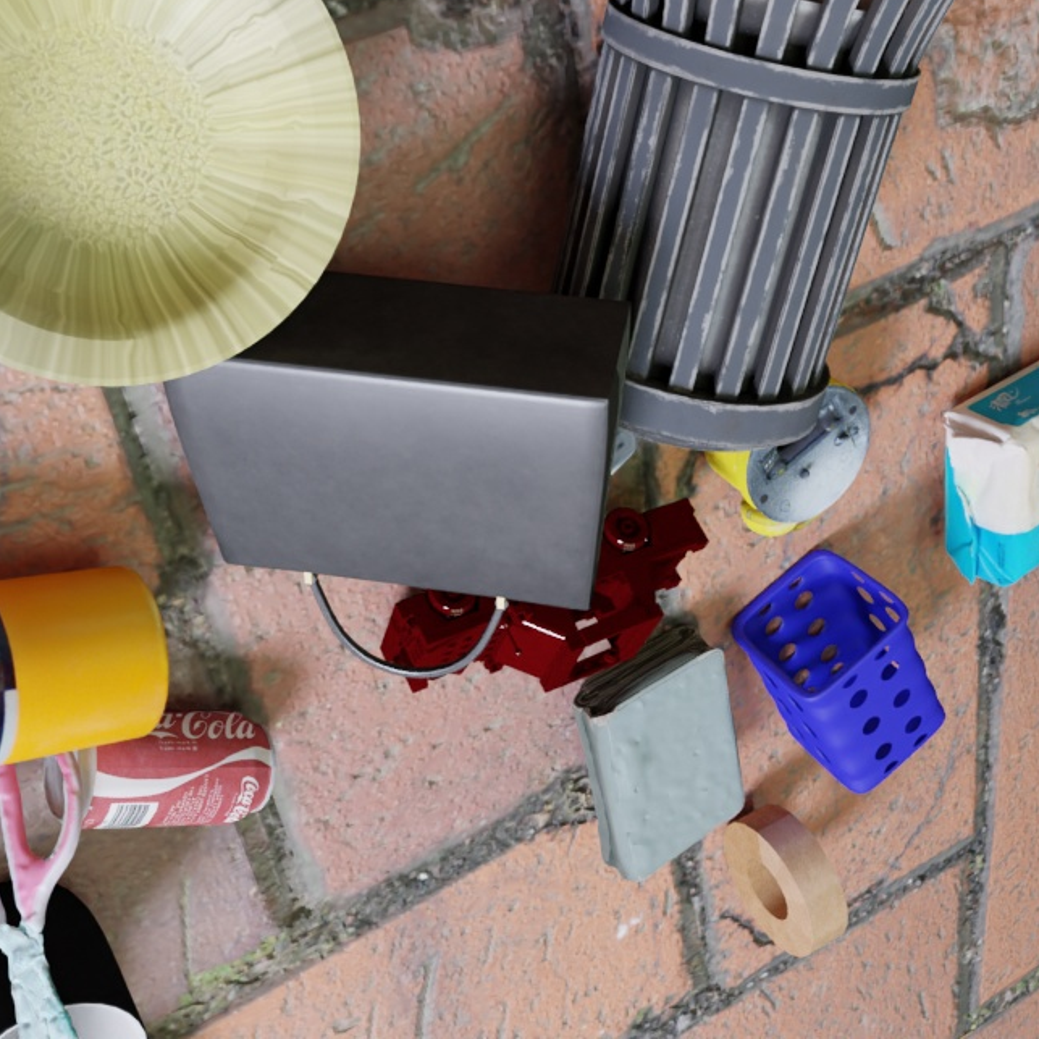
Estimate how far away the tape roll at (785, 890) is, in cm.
95.8
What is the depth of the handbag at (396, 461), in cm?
64.5
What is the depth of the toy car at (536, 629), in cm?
75.8
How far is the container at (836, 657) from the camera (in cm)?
90.3
